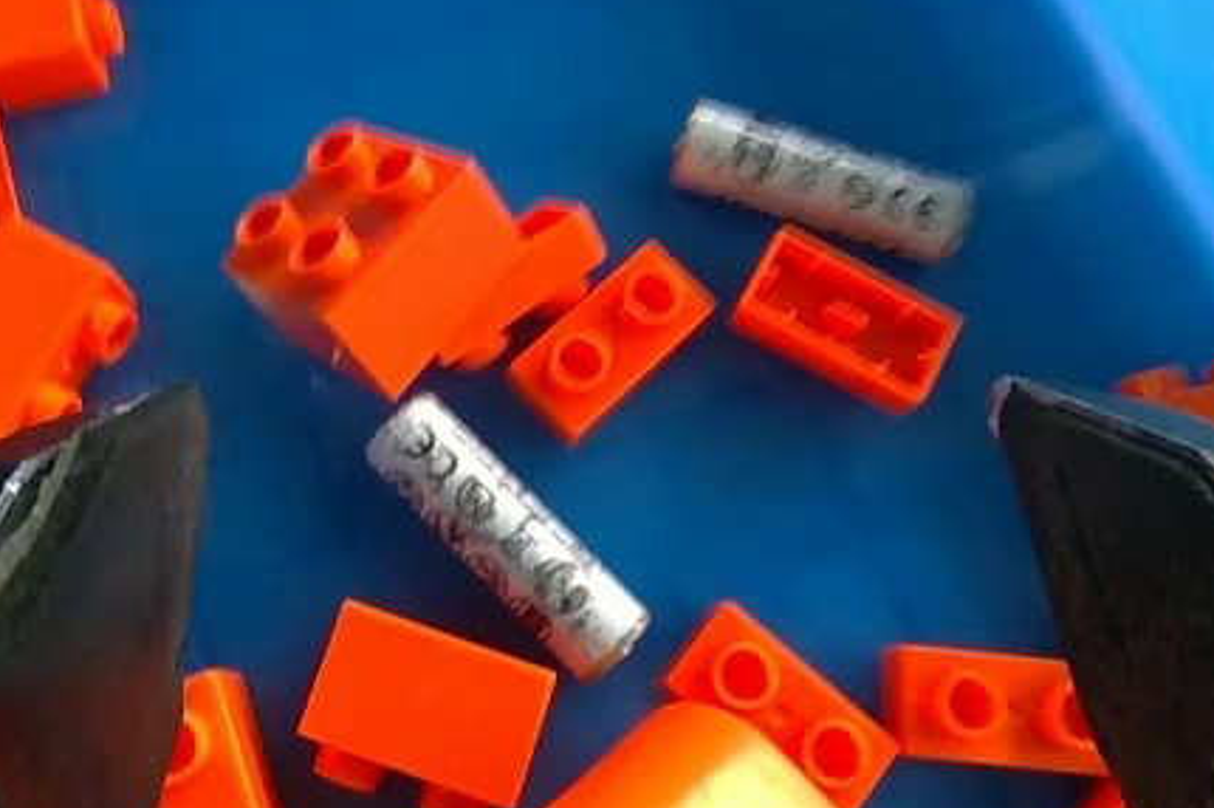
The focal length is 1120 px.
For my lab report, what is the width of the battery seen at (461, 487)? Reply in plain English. 1.3 cm, roughly.
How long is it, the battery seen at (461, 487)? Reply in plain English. 4.4 cm or so.
